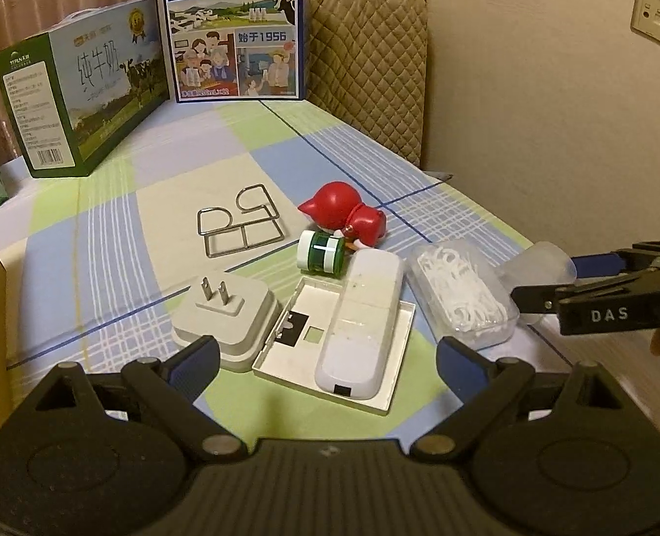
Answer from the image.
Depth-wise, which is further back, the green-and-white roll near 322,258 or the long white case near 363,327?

the green-and-white roll

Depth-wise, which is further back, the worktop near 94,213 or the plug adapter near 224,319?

the worktop

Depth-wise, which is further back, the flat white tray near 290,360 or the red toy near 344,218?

the red toy

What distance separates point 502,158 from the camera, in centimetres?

roughly 80.0 centimetres

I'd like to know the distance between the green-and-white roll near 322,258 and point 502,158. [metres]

roughly 0.725 metres

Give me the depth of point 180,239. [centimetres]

roughly 31.9 centimetres

